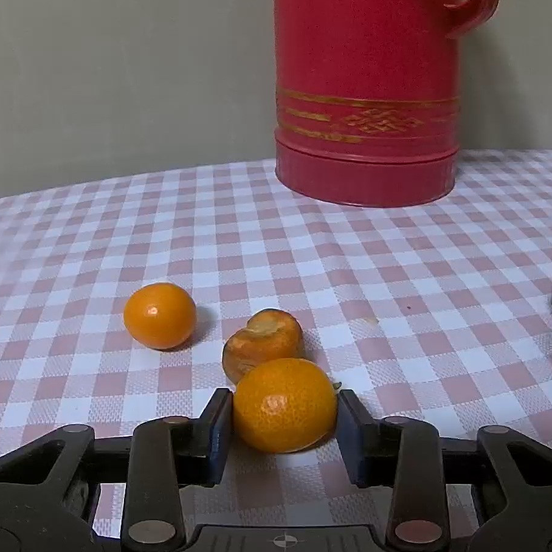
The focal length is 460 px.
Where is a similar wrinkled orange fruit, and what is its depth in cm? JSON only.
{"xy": [284, 404], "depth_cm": 13.8}
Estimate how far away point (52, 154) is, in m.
0.411
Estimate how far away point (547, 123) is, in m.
0.460
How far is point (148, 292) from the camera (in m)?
0.200
